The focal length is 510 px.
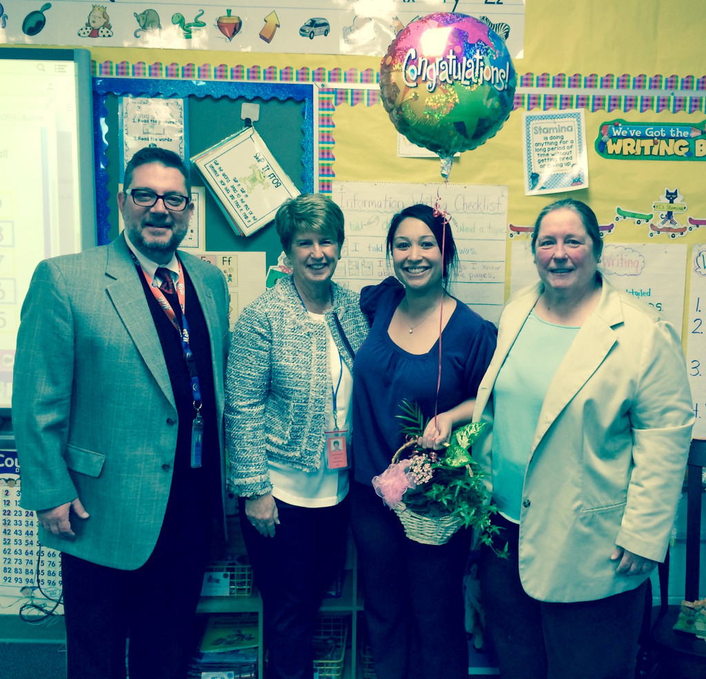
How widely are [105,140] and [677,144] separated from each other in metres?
2.26

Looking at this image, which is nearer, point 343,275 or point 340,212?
point 340,212

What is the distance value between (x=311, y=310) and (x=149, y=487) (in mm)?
703

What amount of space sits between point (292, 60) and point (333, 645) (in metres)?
2.23

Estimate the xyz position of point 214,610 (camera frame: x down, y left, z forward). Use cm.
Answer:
(97, 49, 182)

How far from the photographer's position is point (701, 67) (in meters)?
2.02

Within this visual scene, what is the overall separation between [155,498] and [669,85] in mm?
2399

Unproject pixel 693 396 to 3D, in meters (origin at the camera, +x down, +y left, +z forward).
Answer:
(0.24, -1.42, 2.13)

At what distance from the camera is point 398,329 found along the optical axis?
1625mm

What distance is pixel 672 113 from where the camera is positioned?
203 centimetres

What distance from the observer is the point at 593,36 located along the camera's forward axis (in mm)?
2002

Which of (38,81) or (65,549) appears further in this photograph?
(38,81)

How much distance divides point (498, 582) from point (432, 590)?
0.63 ft

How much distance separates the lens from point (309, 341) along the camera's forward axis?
1573mm

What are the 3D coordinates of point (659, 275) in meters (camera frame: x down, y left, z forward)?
(-0.26, -1.26, 2.09)

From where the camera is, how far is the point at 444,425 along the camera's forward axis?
145 centimetres

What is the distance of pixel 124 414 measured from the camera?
1.38 m

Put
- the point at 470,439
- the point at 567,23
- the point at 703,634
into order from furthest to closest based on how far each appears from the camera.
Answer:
the point at 567,23 > the point at 703,634 > the point at 470,439

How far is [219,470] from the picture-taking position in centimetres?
158

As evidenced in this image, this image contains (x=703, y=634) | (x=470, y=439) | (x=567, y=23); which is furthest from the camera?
(x=567, y=23)

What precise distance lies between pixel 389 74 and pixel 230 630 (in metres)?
1.99

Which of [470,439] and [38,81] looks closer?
[470,439]

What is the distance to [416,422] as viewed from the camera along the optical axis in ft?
4.76
